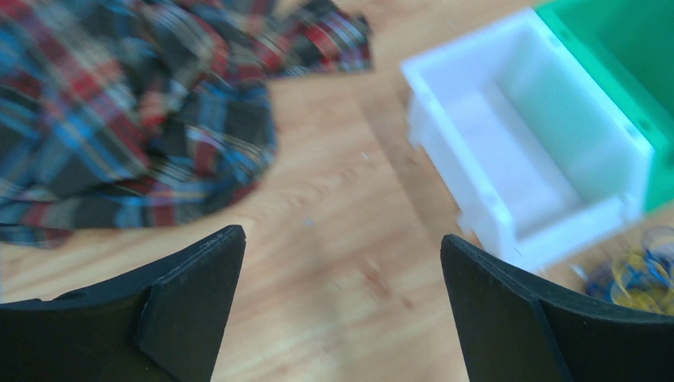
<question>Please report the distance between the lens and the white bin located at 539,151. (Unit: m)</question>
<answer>0.316 meters</answer>
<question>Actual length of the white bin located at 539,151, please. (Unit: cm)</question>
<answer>18.7 centimeters</answer>
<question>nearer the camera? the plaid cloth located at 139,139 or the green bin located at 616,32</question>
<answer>The green bin</answer>
